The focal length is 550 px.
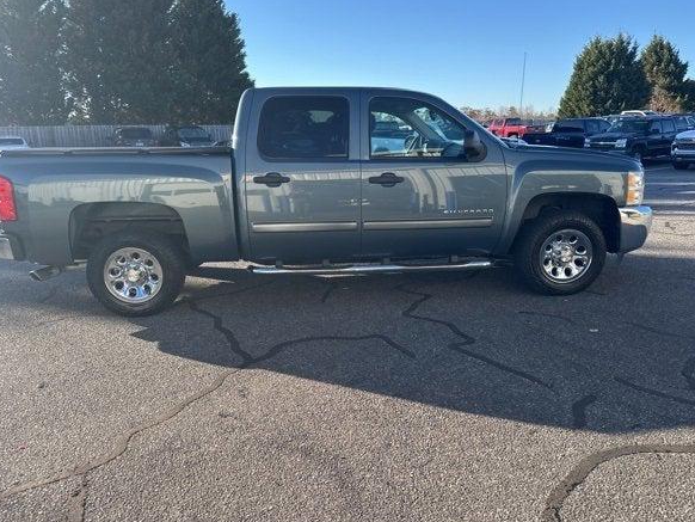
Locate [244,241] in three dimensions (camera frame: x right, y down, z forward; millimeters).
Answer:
(-941, -174, 5021)

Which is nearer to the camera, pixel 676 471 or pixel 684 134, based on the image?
pixel 676 471

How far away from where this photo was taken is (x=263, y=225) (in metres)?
4.95

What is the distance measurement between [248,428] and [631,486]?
6.53 feet

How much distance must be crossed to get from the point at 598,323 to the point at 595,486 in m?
2.42

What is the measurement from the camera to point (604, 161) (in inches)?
213

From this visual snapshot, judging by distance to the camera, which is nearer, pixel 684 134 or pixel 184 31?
pixel 684 134

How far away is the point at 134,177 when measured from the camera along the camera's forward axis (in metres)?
4.72

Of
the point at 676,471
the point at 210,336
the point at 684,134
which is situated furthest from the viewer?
the point at 684,134

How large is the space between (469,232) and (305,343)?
1963 millimetres

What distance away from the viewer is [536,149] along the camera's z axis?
540 cm

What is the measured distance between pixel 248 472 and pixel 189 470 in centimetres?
31

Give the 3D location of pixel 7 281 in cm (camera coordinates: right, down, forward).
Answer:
(-393, 23, 630)

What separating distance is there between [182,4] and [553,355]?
40.0m

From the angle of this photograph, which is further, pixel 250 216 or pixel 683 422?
pixel 250 216

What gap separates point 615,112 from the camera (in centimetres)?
3956

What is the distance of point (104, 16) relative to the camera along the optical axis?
33364mm

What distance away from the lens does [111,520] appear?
2434 mm

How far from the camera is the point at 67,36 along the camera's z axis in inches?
1312

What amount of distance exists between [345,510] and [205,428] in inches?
42.4

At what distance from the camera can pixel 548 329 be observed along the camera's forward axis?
4671 millimetres

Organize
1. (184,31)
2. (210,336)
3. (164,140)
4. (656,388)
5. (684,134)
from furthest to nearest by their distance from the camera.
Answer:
(184,31) > (164,140) > (684,134) > (210,336) > (656,388)

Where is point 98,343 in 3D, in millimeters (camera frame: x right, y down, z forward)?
(-2037, 674, 4476)
